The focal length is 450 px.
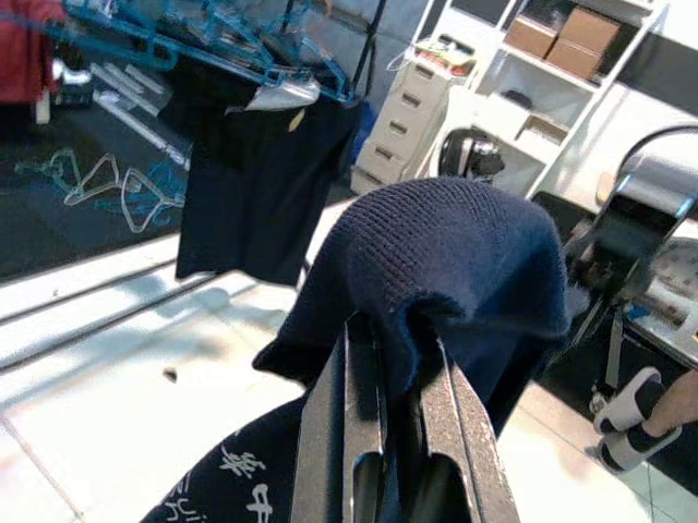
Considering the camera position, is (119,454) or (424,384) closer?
(424,384)

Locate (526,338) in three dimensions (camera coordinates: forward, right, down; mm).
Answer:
(124, 49, 22)

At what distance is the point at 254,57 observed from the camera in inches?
32.12

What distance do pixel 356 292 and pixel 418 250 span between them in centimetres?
1.6

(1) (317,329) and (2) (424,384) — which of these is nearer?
(2) (424,384)

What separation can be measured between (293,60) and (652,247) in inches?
30.76

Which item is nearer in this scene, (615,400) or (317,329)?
(317,329)

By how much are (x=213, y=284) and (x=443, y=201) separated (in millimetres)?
1301

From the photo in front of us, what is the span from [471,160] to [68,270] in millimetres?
1069

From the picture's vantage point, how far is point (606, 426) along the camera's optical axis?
1.361m

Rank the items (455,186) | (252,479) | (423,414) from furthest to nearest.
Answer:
(252,479)
(455,186)
(423,414)

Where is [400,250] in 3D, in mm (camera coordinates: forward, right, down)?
(86, 9, -2)

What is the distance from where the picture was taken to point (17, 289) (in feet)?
3.322

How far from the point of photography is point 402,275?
3.22 inches

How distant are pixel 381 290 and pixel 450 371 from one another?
1.9 cm

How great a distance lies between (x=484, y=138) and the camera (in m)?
1.186

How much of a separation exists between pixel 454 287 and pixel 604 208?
0.837 ft

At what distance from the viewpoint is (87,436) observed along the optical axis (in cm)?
85.4

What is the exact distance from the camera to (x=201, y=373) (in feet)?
3.442

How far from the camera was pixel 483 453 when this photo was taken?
0.067 metres

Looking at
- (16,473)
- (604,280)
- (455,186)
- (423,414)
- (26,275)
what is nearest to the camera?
(423,414)

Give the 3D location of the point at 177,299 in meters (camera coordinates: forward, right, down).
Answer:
(1.209, -0.482, 0.107)

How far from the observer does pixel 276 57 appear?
86.6 cm
